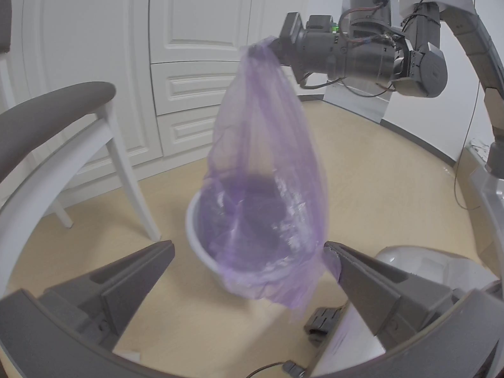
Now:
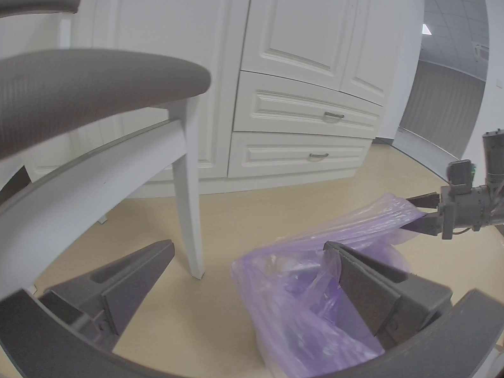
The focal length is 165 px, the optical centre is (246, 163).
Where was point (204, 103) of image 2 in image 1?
[124, 99]
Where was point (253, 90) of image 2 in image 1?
[165, 77]
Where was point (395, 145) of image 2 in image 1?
[327, 99]
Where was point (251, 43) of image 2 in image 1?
[156, 39]
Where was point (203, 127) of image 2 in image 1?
[130, 118]
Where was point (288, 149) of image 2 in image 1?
[210, 120]
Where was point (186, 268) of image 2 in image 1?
[146, 236]
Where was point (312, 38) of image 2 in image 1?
[210, 21]
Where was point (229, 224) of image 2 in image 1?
[174, 194]
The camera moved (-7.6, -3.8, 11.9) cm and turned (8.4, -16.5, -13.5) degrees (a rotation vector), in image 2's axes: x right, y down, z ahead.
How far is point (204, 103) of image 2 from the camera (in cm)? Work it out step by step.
Match in image 1: (124, 99)
Lens distortion: too large to triangulate
Depth ≈ 44.2 cm
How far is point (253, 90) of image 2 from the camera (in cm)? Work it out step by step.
Match in image 1: (165, 77)
Lens distortion: too large to triangulate
Depth ≈ 45.9 cm
